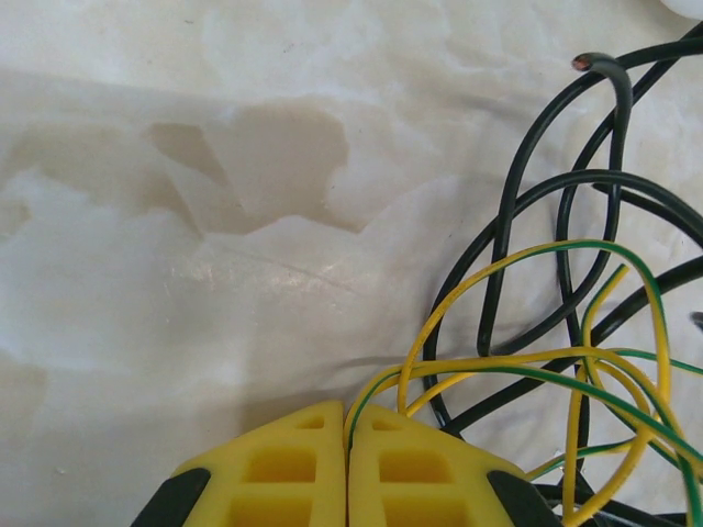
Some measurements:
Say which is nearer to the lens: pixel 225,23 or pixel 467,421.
Should be pixel 225,23.
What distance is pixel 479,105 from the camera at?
I'd say 11.4 centimetres.
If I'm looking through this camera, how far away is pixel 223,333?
Somewhere near 8.3 centimetres.
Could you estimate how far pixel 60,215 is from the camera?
It's about 6.9 centimetres away.
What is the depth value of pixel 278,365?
About 8.9 centimetres from the camera.
